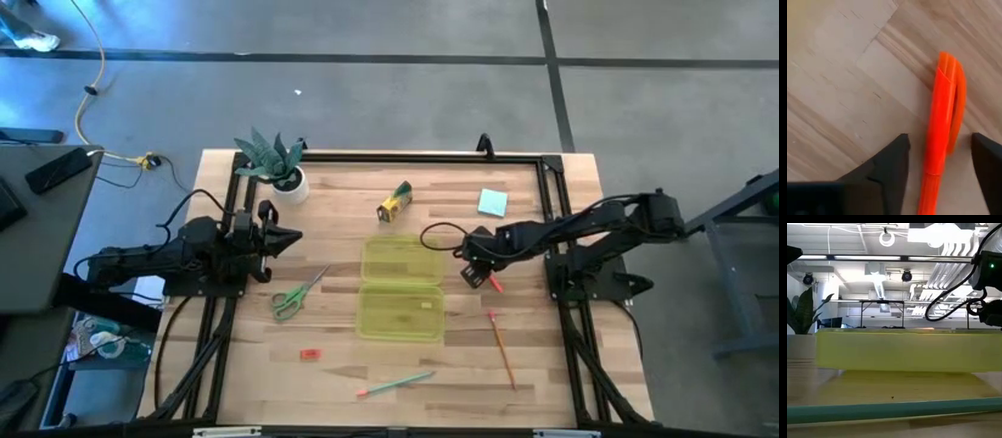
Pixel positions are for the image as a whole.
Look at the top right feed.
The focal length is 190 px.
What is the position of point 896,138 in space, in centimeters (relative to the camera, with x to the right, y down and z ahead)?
(0.1, 1.6, 10.1)

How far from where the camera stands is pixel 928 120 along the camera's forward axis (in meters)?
0.100

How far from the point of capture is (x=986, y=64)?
0.092 metres

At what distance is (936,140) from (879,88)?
1.54 inches

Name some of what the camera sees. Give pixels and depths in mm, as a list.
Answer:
- orange pen [940,128]: 91 mm

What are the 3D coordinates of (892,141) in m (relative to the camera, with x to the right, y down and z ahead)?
(0.000, 0.016, 0.095)

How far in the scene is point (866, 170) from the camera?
0.066 metres

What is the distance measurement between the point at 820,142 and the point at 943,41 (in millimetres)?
83

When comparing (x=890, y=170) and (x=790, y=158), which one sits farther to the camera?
(x=790, y=158)

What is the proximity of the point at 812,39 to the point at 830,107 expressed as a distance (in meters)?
0.034

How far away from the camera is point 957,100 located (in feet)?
0.304

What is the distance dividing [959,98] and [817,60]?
73 millimetres

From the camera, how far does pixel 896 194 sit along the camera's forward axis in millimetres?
75

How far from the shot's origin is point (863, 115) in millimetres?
105

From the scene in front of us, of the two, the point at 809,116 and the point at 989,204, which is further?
the point at 809,116

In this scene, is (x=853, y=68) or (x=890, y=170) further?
(x=853, y=68)

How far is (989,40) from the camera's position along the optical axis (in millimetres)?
90

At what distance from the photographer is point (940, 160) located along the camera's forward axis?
0.311 ft
